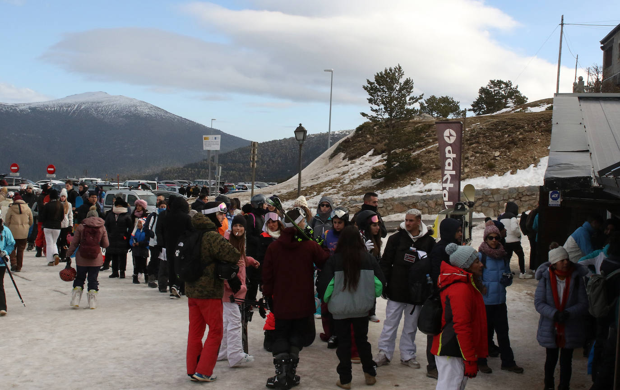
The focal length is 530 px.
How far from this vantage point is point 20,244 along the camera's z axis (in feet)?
40.3

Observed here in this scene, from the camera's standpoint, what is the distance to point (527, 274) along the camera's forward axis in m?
12.1

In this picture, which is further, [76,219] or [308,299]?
[76,219]

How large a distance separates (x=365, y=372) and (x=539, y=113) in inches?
1257

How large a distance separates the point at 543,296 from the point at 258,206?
457 centimetres

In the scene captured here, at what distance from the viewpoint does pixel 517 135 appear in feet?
99.1

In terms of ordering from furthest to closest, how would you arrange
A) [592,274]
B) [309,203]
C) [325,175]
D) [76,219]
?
1. [325,175]
2. [309,203]
3. [76,219]
4. [592,274]

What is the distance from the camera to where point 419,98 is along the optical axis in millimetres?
31297

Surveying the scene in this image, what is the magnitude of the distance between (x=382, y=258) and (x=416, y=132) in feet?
97.1

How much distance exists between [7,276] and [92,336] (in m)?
6.10

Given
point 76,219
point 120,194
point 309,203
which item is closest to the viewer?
point 76,219

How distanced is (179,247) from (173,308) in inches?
146

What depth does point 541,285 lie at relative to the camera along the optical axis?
5312 mm

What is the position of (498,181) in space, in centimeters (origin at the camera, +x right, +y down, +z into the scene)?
(888, -65, 2500)

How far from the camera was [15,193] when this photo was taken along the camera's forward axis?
13734mm

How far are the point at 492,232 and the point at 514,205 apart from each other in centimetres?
585

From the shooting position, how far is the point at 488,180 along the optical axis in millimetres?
25359

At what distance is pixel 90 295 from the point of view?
28.8 ft

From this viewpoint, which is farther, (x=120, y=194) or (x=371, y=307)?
(x=120, y=194)

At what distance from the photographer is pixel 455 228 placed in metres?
5.80

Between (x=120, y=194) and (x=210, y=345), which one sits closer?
(x=210, y=345)

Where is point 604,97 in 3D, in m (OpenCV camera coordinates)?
(4.79, -1.58, 8.62)

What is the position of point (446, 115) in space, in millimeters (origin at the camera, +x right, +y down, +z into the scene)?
(11600, -6708, 44906)
